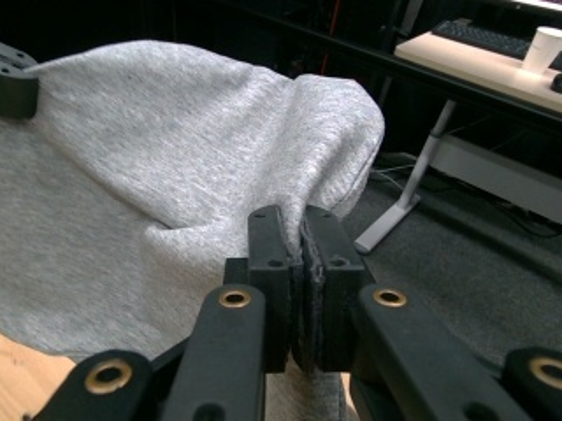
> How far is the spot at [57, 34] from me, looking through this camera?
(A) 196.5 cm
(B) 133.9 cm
(B)
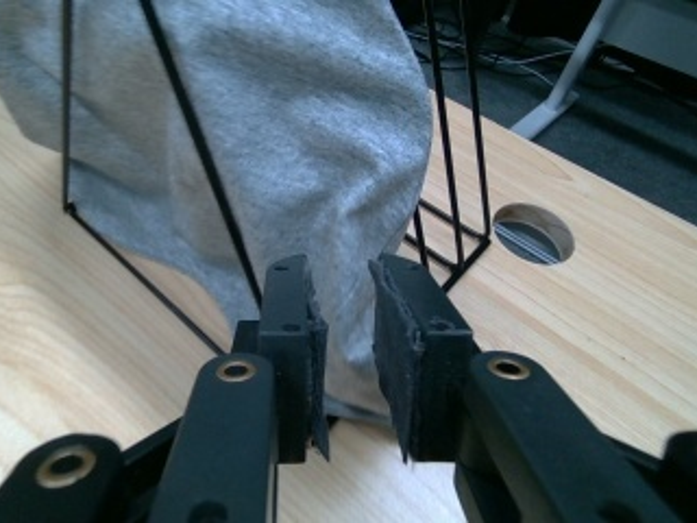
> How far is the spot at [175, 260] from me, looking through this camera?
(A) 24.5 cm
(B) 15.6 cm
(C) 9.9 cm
(A)
